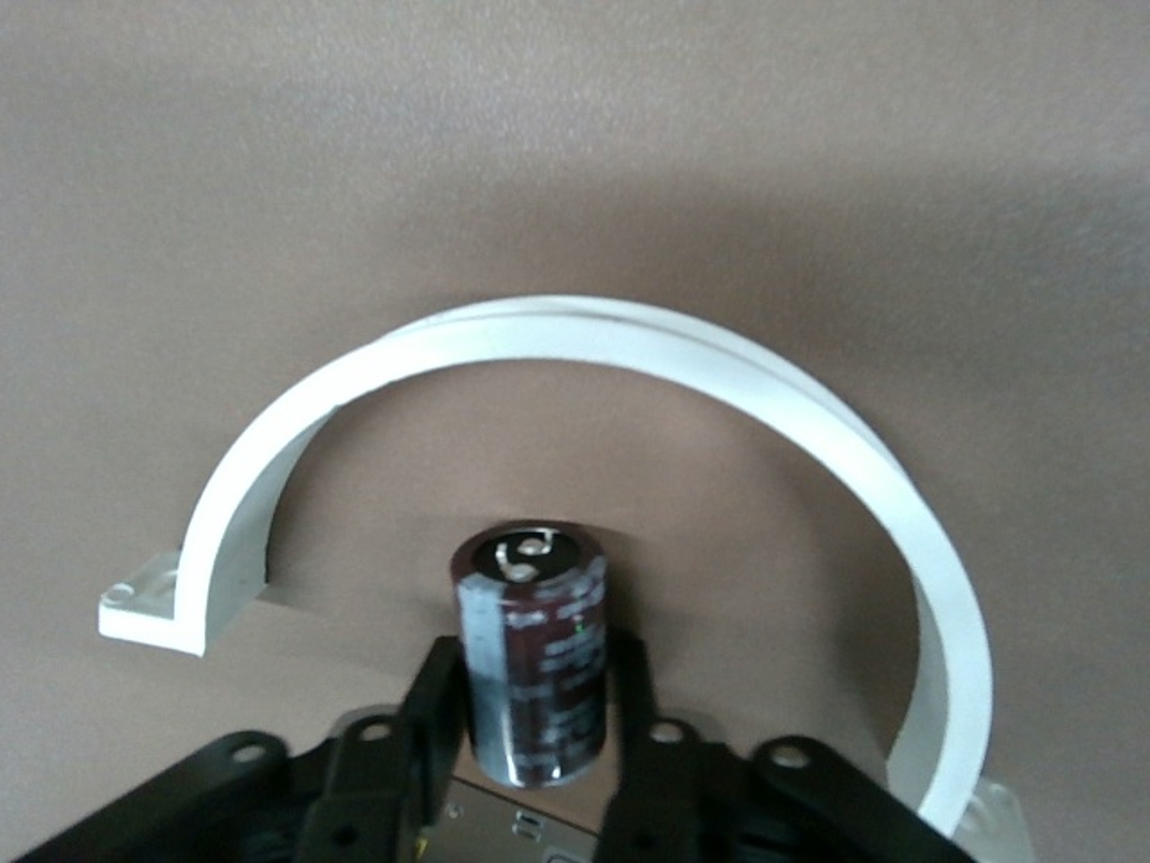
<question>Looking at the dark cylindrical capacitor, how wide is it? Answer in a sentence.</question>
<answer>The dark cylindrical capacitor has a width of 2.8 centimetres.</answer>
<question>What is the length of the dark cylindrical capacitor at its widest or tallest, whichever is longer? Answer in a sentence.</question>
<answer>The span of the dark cylindrical capacitor along its longest direction is 5.3 centimetres.</answer>
